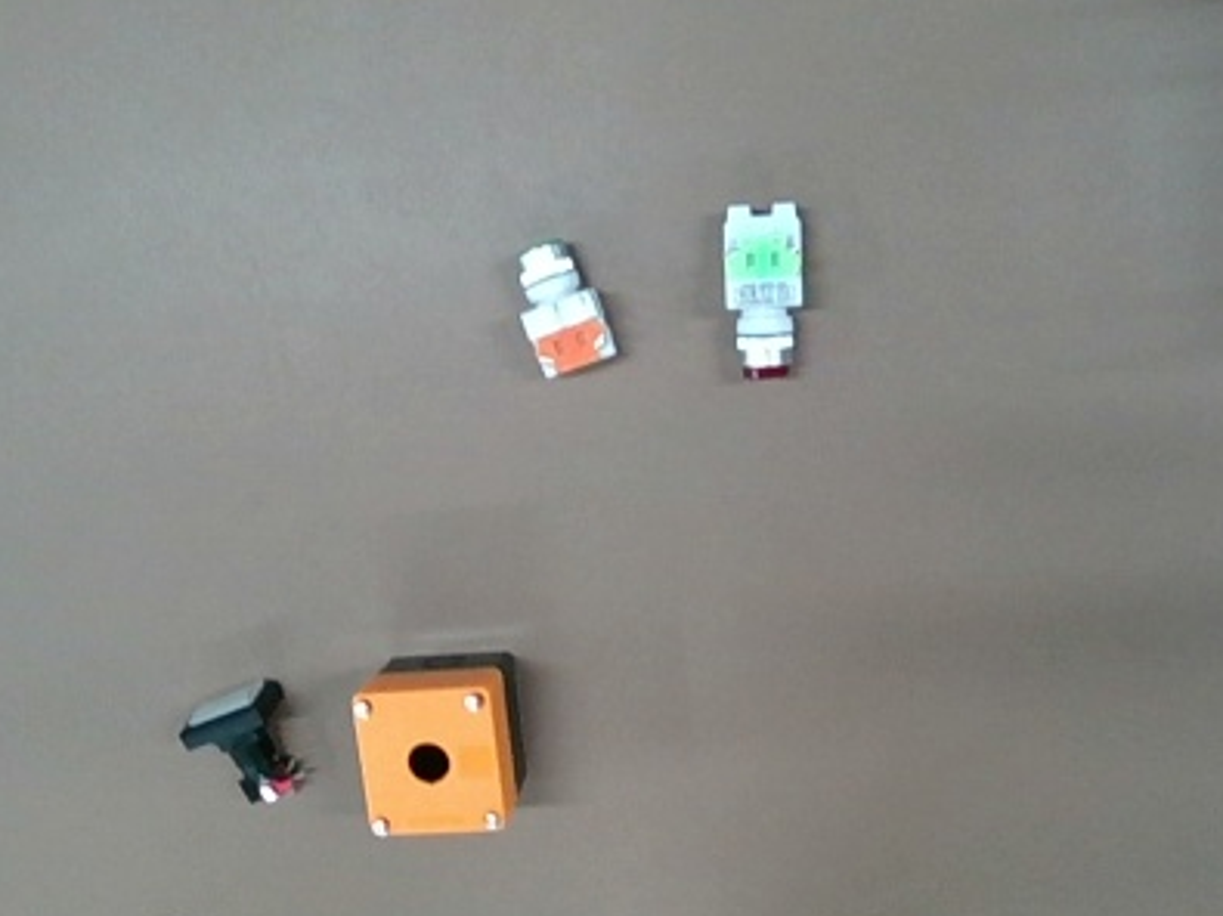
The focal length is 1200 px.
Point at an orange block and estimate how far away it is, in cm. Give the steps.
Location: (435, 719)
Endpoints: (359, 752), (517, 740)
Size in the image = √((517 - 359)² + (752 - 740)²) = 158 px
True size ≈ 8.0 cm
Depth = focal length · true size / size in the image = 1200 · 8.0 / 158 = 60.8 cm
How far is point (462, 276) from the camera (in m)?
0.614
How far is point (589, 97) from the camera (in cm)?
59.1
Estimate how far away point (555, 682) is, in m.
0.657
